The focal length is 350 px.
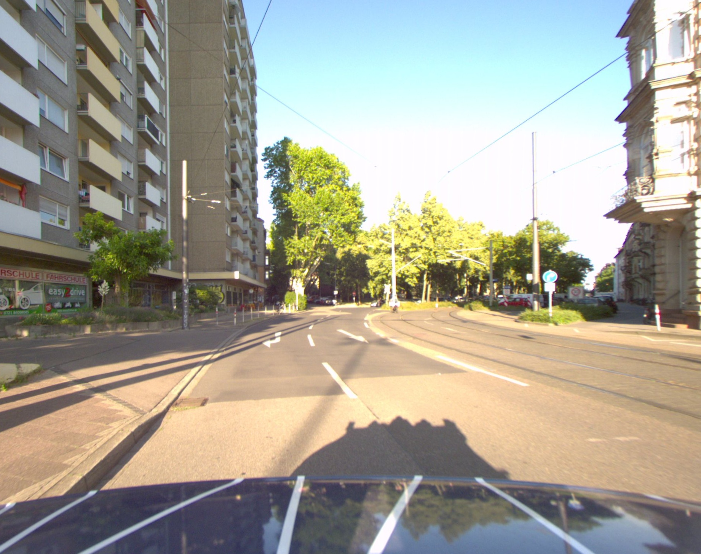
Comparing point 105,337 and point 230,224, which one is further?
point 230,224

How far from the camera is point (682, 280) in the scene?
16.3m

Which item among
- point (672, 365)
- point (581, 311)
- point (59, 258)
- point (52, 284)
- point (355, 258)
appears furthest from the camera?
point (355, 258)

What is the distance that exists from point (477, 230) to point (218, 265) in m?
60.7

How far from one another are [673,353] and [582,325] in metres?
8.46

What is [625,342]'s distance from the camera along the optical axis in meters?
11.1

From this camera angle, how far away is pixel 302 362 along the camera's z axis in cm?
888

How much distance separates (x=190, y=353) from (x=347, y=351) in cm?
490

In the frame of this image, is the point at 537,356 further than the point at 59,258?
No

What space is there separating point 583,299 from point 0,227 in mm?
34431

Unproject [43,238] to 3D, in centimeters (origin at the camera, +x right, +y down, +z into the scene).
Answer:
(-1588, -207, 1601)

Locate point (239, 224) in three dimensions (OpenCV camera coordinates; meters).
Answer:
(-12.61, -5.89, 37.91)

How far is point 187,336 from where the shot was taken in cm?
1395

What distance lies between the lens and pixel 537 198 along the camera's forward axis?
21.9m

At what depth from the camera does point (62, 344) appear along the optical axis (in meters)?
10.3

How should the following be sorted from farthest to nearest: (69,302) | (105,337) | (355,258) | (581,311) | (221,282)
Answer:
(355,258) > (221,282) > (581,311) > (69,302) > (105,337)

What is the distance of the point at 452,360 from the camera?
7882mm

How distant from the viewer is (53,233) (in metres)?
16.7

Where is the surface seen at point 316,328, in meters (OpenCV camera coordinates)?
(-1.65, 2.37, 15.81)

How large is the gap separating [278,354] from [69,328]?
903 cm

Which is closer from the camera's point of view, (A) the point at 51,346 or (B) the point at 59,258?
(A) the point at 51,346

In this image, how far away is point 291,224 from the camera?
62508 mm

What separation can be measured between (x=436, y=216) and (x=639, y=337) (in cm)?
4288
